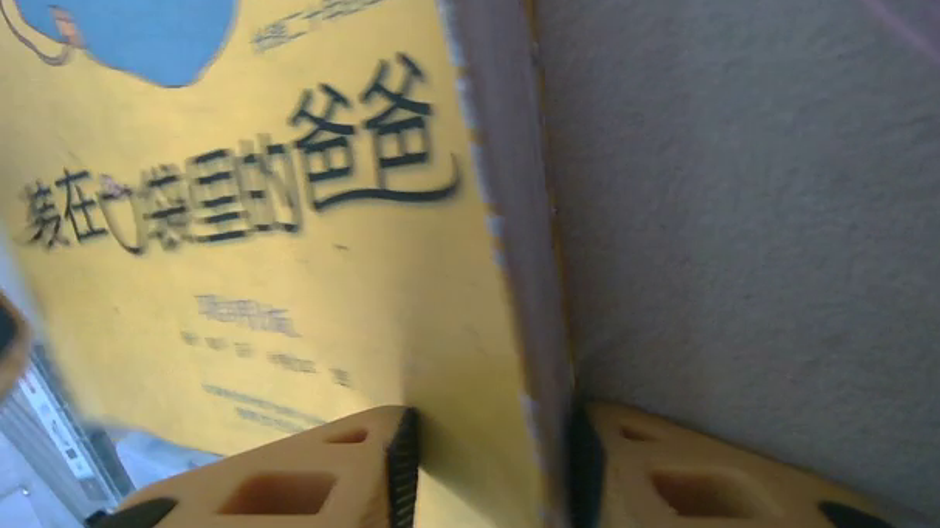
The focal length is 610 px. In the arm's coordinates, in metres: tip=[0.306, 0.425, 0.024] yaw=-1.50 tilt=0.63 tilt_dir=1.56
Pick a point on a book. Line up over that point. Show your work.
Book: at (276, 203)
Where the gripper would land: (504, 443)
Gap right in the image ≈ -0.039 m
Gap up in the image ≈ 0.034 m
Image right, in the arm's axes = (cos(yaw), sin(yaw)) = (cos(-1.50), sin(-1.50)) = (0.071, -0.997)
Image up, in the arm's axes = (-sin(yaw), cos(yaw)) = (0.997, 0.071)
Move = gap right · image right + gap up · image up = -0.039 · (0.071, -0.997) + 0.034 · (0.997, 0.071) = (0.031, 0.041) m
New position = tip + move = (0.306, 0.425) + (0.031, 0.041) = (0.337, 0.466) m
Distance to move = √(0.031² + 0.041²) = 0.051 m
Lined up already (within 0.02 m)? 0.051 ≥ 0.02, so no
